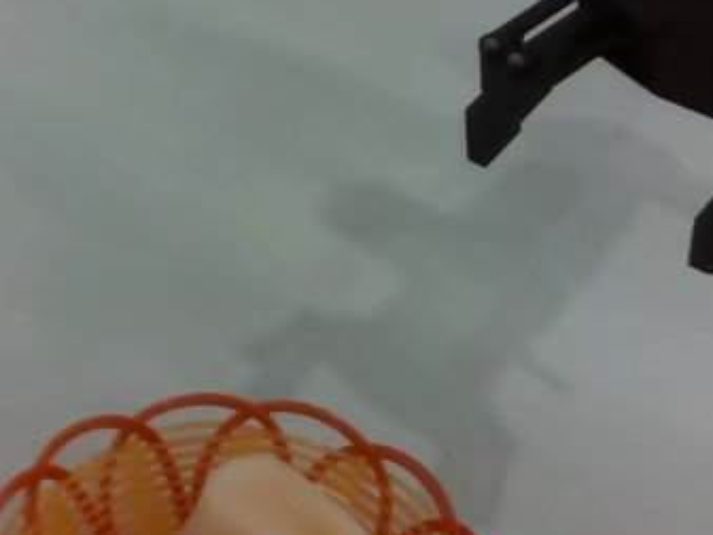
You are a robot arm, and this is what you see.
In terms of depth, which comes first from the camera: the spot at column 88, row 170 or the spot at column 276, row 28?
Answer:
spot at column 88, row 170
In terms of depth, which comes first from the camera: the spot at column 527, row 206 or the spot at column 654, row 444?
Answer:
spot at column 654, row 444
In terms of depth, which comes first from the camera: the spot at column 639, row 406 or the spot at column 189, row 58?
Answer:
spot at column 639, row 406
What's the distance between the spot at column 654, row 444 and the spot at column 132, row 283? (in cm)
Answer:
20.2
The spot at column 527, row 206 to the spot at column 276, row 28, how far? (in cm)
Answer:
17.8
